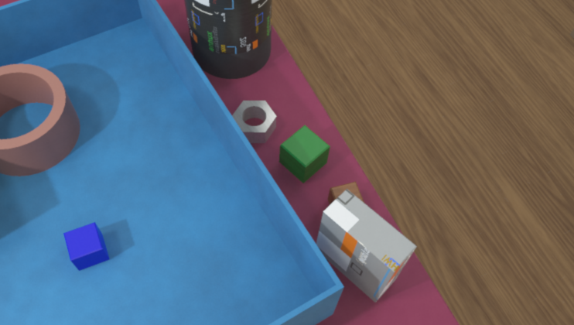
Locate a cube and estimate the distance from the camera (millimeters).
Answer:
(304, 153), 520 millimeters

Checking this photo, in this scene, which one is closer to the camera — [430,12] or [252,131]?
[252,131]

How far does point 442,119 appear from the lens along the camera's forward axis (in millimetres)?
1625

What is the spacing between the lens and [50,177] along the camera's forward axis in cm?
53.1

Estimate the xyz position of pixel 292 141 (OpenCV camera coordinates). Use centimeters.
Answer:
(0.5, -1.9, 52.6)

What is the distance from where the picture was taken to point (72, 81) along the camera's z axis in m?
0.590

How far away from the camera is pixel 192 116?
574 millimetres

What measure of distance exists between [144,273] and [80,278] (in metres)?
0.054

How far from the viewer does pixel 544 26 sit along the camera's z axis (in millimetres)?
1837

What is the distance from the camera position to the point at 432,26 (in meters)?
1.815

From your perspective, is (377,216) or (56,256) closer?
(377,216)

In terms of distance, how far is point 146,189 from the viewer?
529 mm

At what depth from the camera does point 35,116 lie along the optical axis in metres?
0.566

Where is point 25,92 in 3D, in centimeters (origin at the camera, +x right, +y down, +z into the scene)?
(-26.0, -7.0, 55.9)

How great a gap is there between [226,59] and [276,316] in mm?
265

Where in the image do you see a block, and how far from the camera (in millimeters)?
(86, 246), 470 millimeters

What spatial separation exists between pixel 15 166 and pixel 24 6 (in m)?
0.161

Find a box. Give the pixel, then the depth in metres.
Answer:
[363, 244], 0.425 metres

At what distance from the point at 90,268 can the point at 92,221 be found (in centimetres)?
4.5
